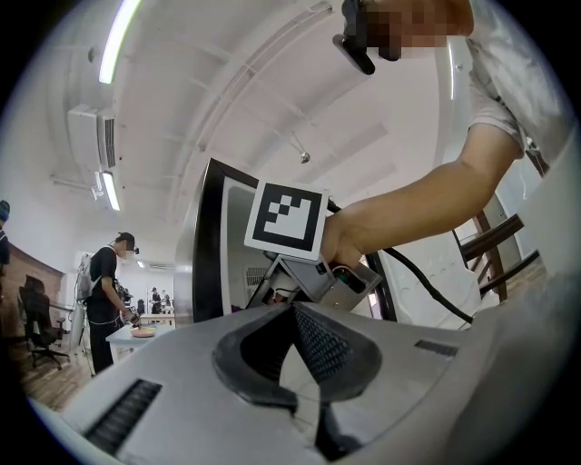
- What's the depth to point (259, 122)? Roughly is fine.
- Somewhere near 7 feet.
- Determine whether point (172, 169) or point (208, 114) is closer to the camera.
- point (208, 114)
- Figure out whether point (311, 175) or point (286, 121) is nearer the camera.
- Should be point (286, 121).
